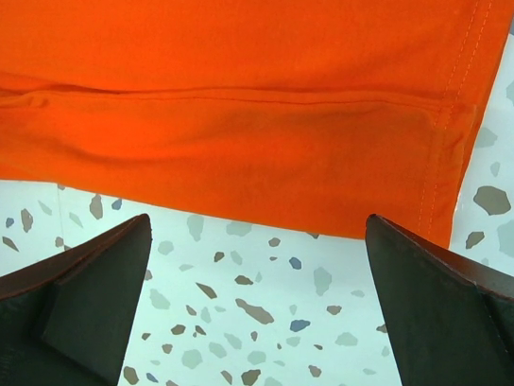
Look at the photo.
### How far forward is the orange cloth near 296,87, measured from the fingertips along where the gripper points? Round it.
~10 cm

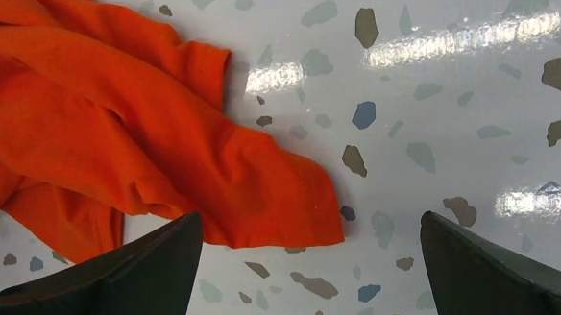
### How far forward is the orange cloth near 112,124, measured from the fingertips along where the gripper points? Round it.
~8 cm

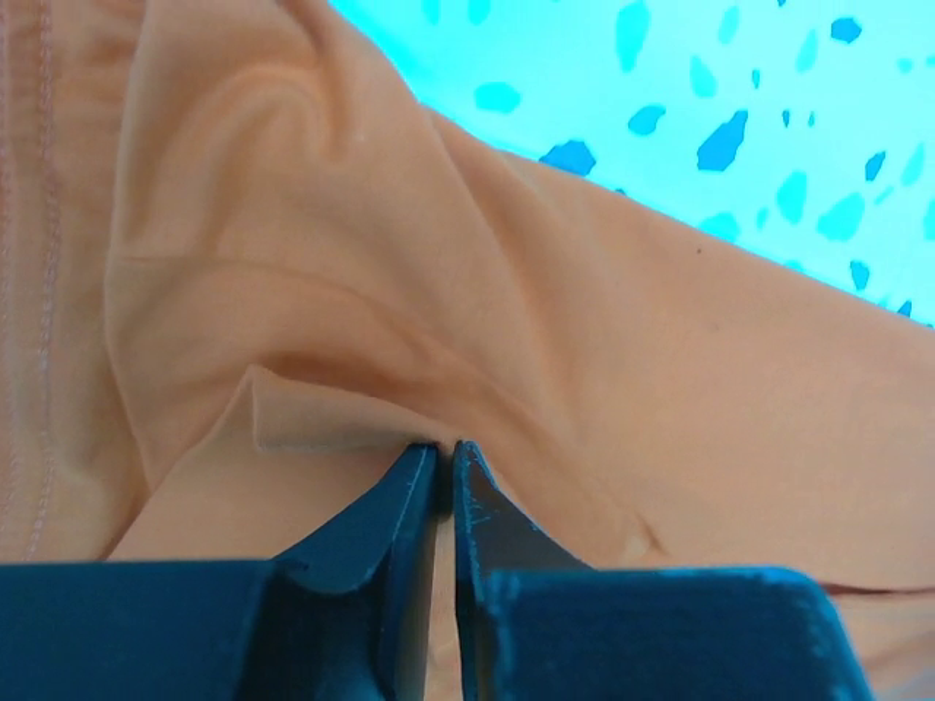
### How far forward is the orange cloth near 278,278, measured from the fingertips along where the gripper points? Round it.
~3 cm

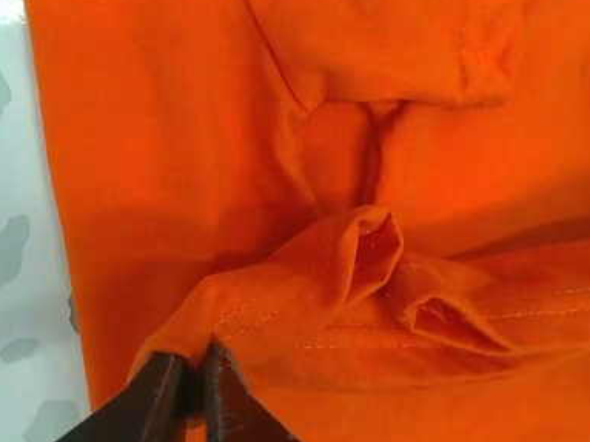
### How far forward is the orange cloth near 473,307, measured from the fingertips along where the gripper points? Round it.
~2 cm

